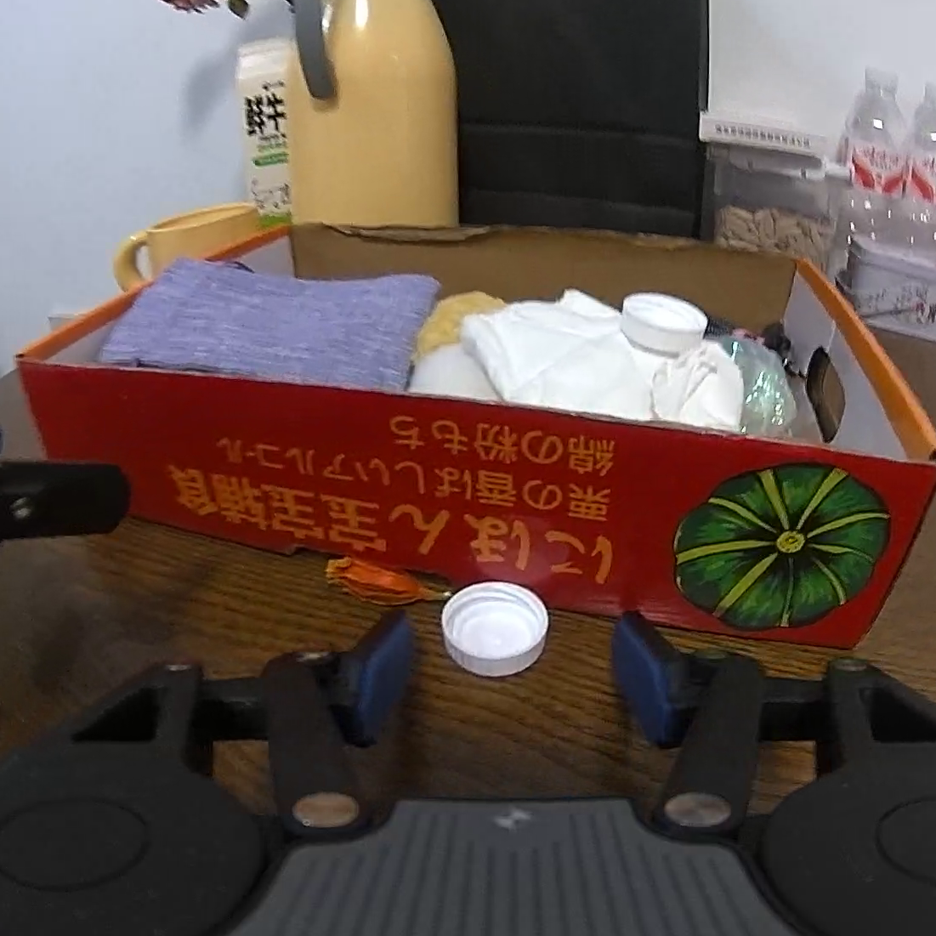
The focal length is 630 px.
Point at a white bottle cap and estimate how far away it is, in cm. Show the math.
Position in the image: (495, 629)
Edge pixels: (441, 629), (547, 629)
Size in pixels = 547 - 441 = 106 px
Real size ≈ 3.0 cm
Distance = focal length * real size / size in pixels = 630 * 3.0 / 106 = 17.8 cm
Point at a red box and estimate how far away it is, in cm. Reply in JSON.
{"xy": [429, 491], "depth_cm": 17.4}
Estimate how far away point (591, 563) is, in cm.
17.5
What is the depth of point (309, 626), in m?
0.18
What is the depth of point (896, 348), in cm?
41.1
